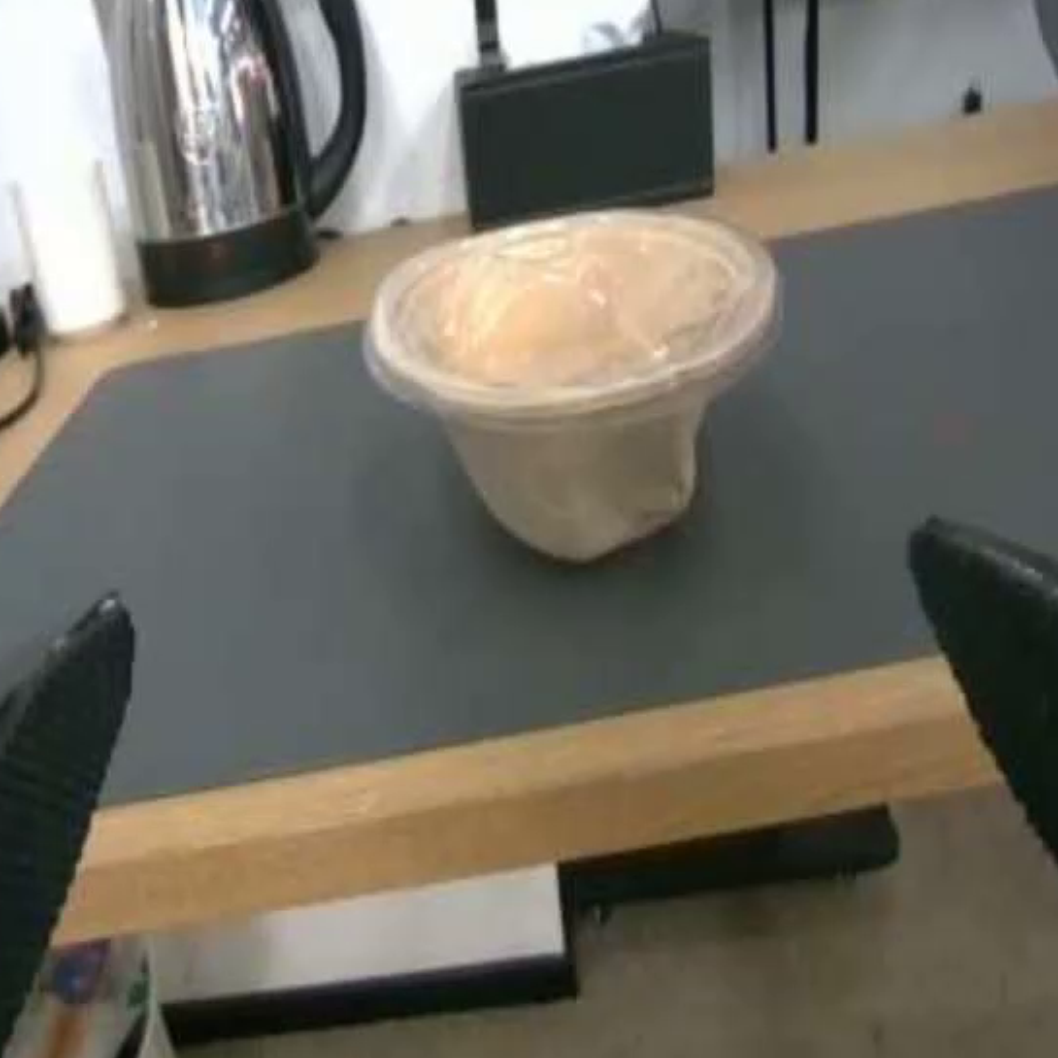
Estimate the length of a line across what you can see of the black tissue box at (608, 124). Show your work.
Real size ≈ 19.7 cm
Edges: (462, 145), (712, 110)
Size in the image = sqrt((712 - 462)^2 + (145 - 110)^2) = 252 px
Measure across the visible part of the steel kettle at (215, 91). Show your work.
Real size ≈ 19.8 cm
Edges: (113, 101), (364, 77)
Size in the image = sqrt((364 - 113)^2 + (101 - 77)^2) = 252 px
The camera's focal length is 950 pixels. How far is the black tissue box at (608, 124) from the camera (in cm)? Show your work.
Depth = focal length * real size / size in the image = 950 * 19.7 / 252 = 74.3 cm
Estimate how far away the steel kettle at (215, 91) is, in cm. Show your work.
Depth = focal length * real size / size in the image = 950 * 19.8 / 252 = 74.6 cm
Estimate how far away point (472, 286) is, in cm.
42.5
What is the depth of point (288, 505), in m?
0.422
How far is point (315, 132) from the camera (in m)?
0.835
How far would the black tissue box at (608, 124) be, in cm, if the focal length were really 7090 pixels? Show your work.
Depth = focal length * real size / size in the image = 7090 * 19.7 / 252 = 554.3 cm
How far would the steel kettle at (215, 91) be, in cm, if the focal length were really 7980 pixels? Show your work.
Depth = focal length * real size / size in the image = 7980 * 19.8 / 252 = 627.0 cm
